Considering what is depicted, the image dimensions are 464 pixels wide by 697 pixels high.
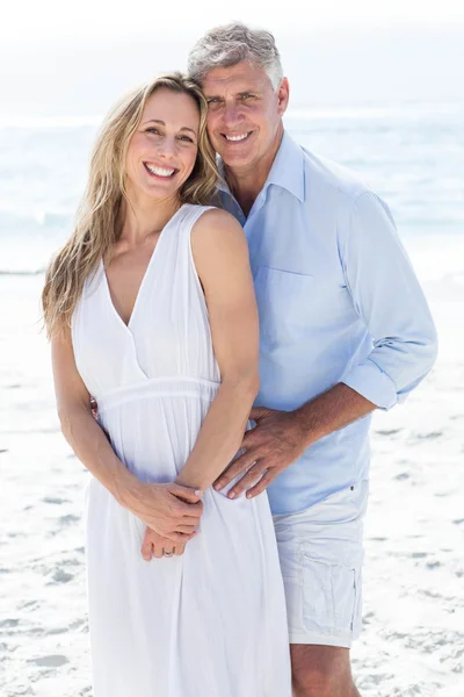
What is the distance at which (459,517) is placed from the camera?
193 inches

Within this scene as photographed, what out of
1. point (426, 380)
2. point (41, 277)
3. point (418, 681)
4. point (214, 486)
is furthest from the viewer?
point (41, 277)

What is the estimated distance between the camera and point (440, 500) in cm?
512

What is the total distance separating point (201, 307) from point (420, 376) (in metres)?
0.63

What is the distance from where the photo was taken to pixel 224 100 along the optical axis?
8.64 feet

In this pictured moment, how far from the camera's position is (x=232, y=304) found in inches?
93.1

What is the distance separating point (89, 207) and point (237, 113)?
45 centimetres

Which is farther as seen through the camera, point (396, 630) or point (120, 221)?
point (396, 630)

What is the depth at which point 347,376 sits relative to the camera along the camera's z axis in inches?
102

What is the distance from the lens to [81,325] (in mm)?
2490

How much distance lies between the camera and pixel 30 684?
3.57 m

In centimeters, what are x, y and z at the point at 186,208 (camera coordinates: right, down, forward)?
(-11, -35, 251)

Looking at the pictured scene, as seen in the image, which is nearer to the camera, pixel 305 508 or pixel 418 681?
pixel 305 508

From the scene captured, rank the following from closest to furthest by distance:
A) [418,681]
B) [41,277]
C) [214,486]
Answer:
1. [214,486]
2. [418,681]
3. [41,277]

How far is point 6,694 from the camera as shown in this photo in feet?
11.5

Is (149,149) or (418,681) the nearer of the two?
(149,149)

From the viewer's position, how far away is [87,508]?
256 cm

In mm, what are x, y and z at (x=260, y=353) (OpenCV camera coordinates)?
(75, 14, 2668)

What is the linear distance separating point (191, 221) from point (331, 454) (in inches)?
28.5

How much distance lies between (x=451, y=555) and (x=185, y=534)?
8.08 ft

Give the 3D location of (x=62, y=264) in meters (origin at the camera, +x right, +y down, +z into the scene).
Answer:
(-0.44, -0.22, 2.59)

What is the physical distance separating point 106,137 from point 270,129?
1.52 ft

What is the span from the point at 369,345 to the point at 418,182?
713 inches
